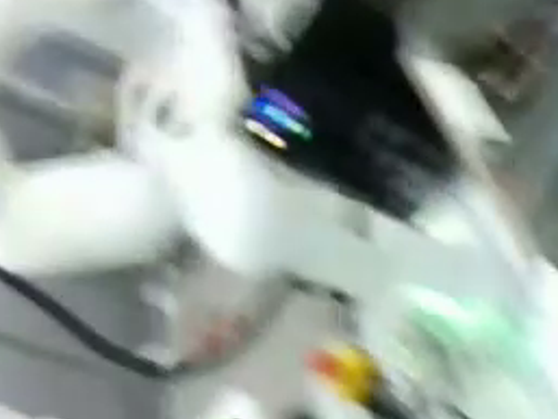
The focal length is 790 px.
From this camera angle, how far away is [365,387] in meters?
1.138

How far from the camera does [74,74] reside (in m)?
5.425

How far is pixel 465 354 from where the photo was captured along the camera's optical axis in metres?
1.001

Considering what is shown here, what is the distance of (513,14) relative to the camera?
91.8cm

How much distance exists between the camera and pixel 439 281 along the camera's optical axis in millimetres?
1002

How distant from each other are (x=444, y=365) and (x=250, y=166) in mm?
375

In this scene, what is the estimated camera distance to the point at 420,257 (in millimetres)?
1003

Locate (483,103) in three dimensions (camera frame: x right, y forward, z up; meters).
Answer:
(0.217, 0.830, 0.116)

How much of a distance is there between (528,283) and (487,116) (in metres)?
0.252

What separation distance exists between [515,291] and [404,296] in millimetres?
141

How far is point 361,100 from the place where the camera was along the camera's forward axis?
2179mm

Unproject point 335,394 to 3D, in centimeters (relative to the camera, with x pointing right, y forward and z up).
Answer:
(8.1, 117.4, -27.8)

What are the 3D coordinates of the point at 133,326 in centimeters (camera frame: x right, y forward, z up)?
(-78.3, 414.9, -60.8)

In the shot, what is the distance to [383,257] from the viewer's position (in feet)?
3.226

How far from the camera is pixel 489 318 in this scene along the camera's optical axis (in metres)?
0.986
